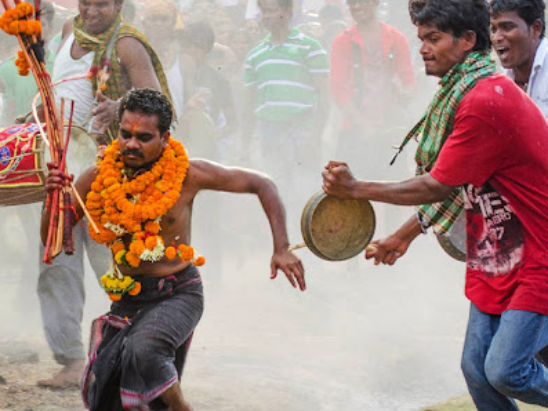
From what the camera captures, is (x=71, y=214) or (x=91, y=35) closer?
(x=71, y=214)

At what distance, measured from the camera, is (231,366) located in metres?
7.75

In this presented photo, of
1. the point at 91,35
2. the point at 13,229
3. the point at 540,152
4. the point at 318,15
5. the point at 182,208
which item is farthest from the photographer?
the point at 318,15

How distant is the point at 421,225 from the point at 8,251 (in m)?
7.42

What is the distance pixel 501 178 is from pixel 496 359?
71cm

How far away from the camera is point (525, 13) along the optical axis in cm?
524

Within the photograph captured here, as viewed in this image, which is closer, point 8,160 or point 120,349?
point 120,349

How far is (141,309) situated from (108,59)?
189cm

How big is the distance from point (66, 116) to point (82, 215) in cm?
151

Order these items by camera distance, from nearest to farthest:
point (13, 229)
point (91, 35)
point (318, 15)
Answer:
1. point (91, 35)
2. point (13, 229)
3. point (318, 15)

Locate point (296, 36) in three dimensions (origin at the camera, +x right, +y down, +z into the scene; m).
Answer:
(0.22, -1.72, 11.25)

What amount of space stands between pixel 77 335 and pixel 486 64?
348cm

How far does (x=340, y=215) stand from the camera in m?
4.90

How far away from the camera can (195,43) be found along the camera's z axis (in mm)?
10805

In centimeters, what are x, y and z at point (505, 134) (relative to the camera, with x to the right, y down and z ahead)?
(88, -27, 425)

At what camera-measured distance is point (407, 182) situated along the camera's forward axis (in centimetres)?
430

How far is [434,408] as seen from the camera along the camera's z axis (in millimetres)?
6621

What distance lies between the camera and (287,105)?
11.2 m

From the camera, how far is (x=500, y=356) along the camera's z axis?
170 inches

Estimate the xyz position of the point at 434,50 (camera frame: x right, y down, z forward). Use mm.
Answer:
(636, -618, 4424)

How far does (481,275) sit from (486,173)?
47 centimetres

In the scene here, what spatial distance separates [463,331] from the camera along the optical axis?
9049 mm

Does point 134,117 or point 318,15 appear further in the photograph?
point 318,15
